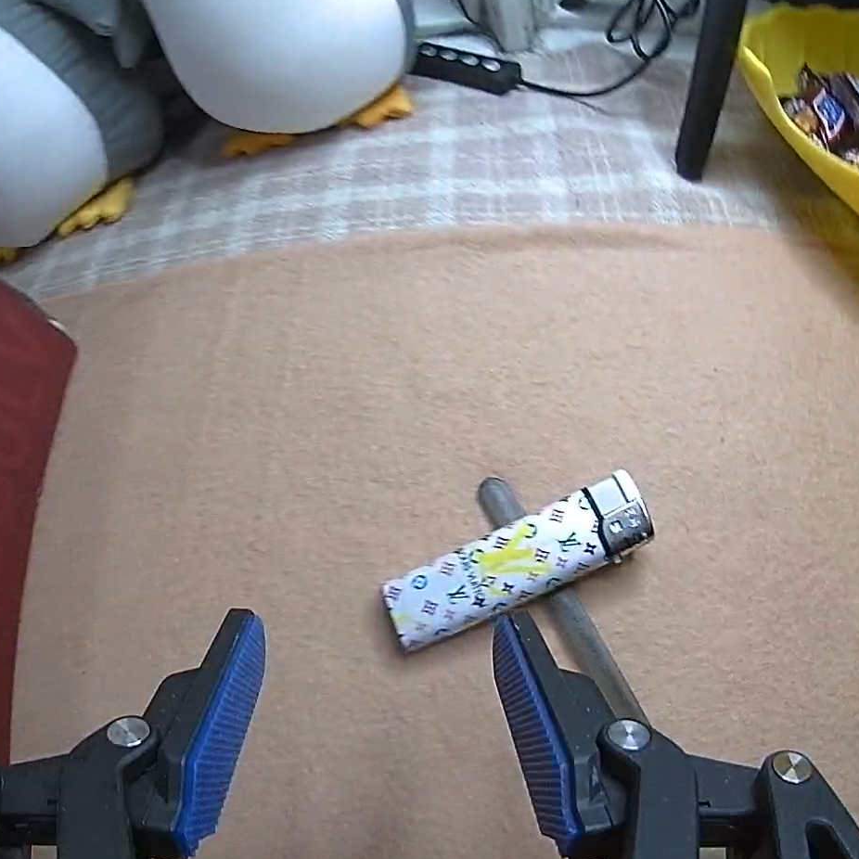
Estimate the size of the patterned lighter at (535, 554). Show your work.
Physical span ≈ 8.2 cm
Opposite edges: (392, 623), (644, 502)
Apparent span = √((644 − 392)² + (623 − 502)²) = 280 px
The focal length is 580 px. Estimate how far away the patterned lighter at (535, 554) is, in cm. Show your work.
Depth = focal length × physical span ÷ apparent span = 580 × 8.2 ÷ 280 = 17.0 cm
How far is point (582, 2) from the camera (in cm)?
23.5
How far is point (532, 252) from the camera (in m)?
0.207
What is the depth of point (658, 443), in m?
0.172
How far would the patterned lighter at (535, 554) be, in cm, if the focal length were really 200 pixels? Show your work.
Depth = focal length × physical span ÷ apparent span = 200 × 8.2 ÷ 280 = 5.9 cm
